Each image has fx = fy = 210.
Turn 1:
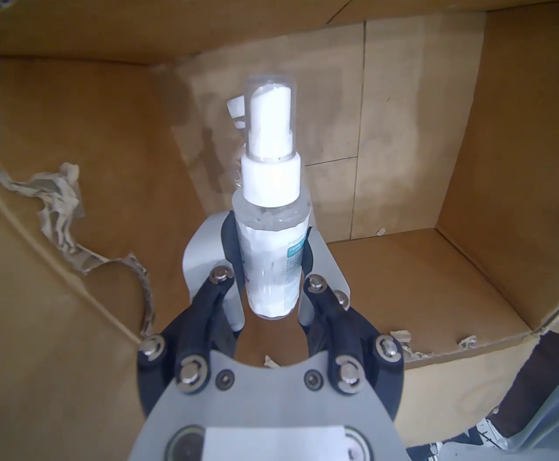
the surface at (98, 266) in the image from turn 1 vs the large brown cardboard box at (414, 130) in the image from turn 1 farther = large brown cardboard box at (414, 130) in the image from turn 1
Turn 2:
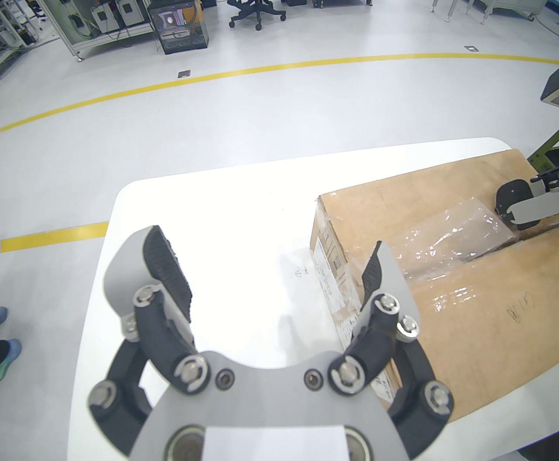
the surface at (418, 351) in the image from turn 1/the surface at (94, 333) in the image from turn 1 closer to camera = surface at (94, 333) in the image from turn 1
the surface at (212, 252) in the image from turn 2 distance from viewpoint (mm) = 412
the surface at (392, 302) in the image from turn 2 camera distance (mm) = 84
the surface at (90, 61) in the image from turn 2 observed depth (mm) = 2147
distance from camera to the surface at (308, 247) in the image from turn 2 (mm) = 404
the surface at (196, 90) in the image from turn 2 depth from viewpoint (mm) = 1732
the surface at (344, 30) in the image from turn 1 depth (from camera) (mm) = 151
